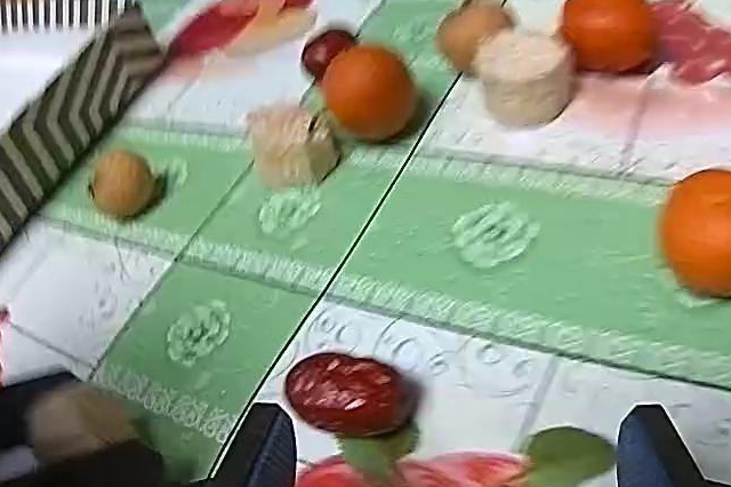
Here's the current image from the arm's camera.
The wrinkled red date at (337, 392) narrower than 2 in? (yes/no)
yes
To put the orange at (719, 222) at the wrinkled red date, which way in the frame must it move? Answer with up or down.
down
The orange at (719, 222): which way does the wrinkled red date have to move to get there, right or left?
right
